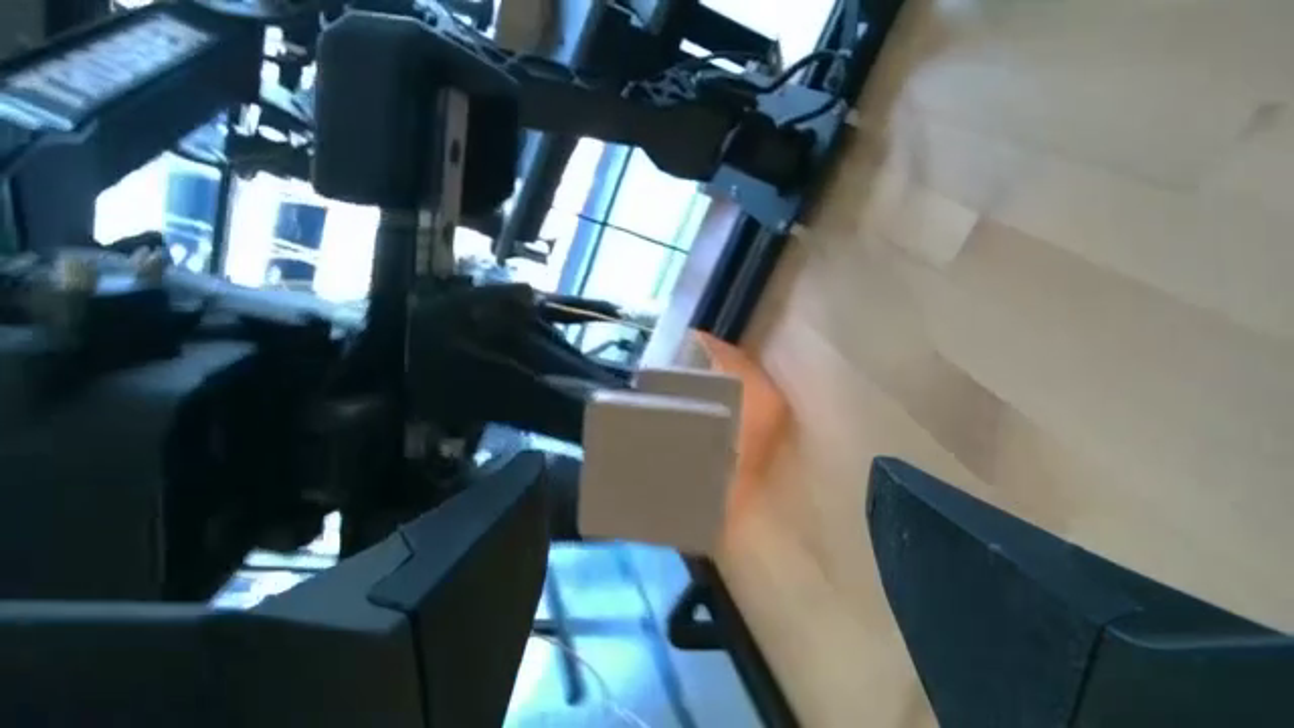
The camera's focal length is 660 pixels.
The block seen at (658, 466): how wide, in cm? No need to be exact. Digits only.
3
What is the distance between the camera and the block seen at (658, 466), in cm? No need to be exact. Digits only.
15
